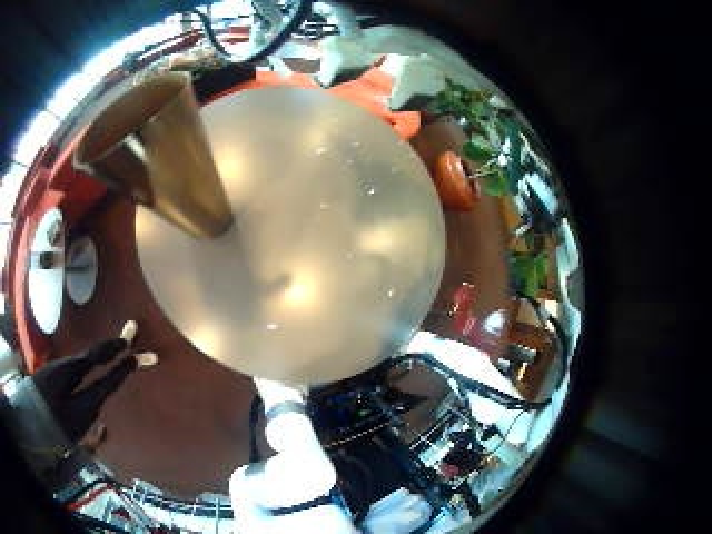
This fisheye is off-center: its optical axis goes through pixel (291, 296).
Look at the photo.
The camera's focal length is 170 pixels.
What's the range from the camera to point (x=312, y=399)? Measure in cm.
approx. 47.6 centimetres
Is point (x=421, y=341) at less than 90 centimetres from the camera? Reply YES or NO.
YES
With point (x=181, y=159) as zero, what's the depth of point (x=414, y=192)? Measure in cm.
approx. 27.8 centimetres
